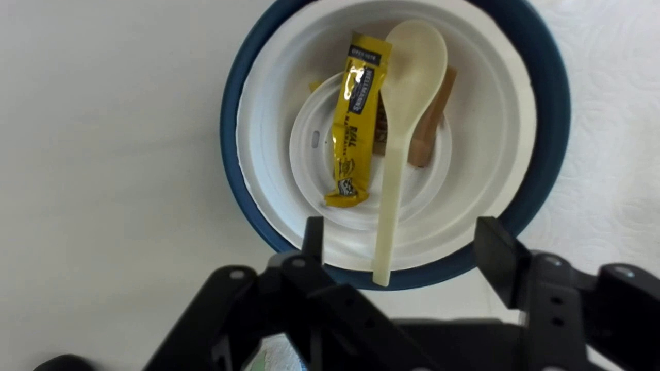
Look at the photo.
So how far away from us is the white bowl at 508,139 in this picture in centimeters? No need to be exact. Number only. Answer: 20
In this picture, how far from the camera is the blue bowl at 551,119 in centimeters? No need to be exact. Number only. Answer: 19
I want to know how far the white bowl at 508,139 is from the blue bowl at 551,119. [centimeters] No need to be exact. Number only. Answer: 2
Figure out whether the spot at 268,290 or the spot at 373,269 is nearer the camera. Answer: spot at 268,290
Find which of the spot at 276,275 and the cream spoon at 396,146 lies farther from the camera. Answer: cream spoon at 396,146
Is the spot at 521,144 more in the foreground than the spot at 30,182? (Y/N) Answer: Y
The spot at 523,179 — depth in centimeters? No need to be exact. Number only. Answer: 20
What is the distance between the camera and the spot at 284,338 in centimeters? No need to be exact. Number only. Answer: 31
